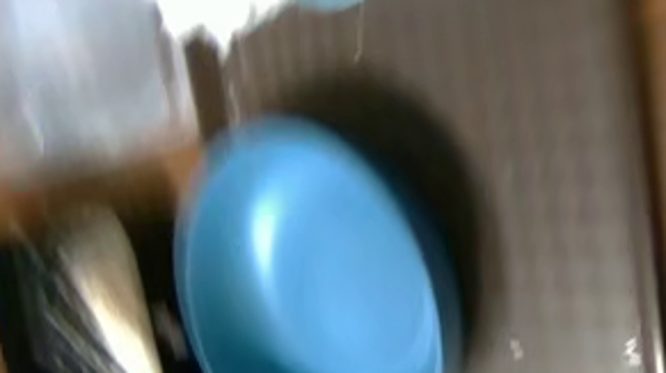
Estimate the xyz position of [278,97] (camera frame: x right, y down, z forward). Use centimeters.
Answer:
(-3.1, -5.4, 46.8)

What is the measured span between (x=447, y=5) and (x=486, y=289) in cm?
14.7

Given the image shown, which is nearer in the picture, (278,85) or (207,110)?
(278,85)

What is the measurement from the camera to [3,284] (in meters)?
0.728

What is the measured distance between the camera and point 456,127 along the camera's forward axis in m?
0.377

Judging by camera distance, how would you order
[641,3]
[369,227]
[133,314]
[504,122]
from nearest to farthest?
[641,3], [504,122], [369,227], [133,314]

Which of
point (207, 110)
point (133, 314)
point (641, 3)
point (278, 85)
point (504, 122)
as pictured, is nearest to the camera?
point (641, 3)

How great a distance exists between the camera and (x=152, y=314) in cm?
59.8

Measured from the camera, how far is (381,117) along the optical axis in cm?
41.2

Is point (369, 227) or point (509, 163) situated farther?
point (369, 227)

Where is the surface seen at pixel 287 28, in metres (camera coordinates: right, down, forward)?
(-0.025, -0.093, 0.452)

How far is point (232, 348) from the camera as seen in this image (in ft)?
1.603

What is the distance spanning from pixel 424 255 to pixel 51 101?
0.401 meters

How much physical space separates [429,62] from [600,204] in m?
0.116

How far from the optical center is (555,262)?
35.0 centimetres

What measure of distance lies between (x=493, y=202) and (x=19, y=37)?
1.540 feet

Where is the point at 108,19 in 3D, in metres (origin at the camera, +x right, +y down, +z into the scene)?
(-0.159, -0.122, 0.579)

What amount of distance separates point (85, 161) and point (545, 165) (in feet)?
1.368

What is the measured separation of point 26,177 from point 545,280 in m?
0.519

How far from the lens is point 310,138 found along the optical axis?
0.412 m

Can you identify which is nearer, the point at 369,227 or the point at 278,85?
the point at 369,227

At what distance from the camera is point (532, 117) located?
34.5cm

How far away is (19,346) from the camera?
0.732 meters
